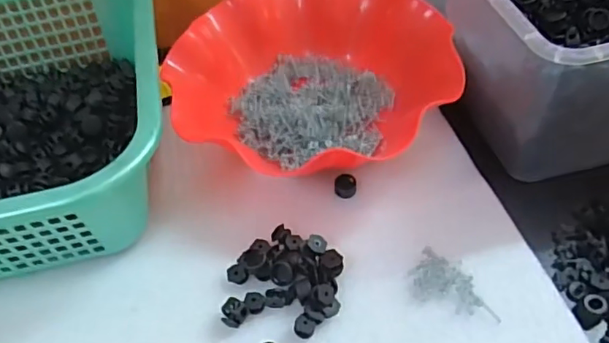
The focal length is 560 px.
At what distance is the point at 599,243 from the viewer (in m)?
0.39

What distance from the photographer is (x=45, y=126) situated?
1.562 ft

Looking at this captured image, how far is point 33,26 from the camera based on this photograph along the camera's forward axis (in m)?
0.53

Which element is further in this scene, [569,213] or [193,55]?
[193,55]

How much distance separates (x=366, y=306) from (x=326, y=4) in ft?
0.93

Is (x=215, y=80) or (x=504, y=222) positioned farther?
(x=215, y=80)

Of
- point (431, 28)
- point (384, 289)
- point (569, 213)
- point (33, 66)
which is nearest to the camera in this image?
point (384, 289)

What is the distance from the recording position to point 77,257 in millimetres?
388

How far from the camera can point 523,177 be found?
42.7cm

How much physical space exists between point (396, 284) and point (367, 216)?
63mm

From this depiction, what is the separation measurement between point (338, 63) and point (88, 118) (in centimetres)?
22.4

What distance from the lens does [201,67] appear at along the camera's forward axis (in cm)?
48.0

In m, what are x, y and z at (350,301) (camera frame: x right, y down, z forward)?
(0.031, 0.086, 0.367)

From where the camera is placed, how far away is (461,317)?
35.0cm

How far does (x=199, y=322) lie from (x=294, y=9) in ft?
0.97

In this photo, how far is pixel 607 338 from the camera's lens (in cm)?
35.1

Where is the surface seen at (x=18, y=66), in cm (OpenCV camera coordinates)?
(-28.0, -10.2, 54.3)

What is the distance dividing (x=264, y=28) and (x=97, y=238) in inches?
9.88

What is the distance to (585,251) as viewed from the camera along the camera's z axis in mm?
385

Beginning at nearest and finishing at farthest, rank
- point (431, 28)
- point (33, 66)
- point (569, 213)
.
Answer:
1. point (569, 213)
2. point (431, 28)
3. point (33, 66)

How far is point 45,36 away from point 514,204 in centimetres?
45.0

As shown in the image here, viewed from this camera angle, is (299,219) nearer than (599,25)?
Yes

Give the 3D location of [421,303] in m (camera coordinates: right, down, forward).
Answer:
(0.075, 0.085, 0.359)
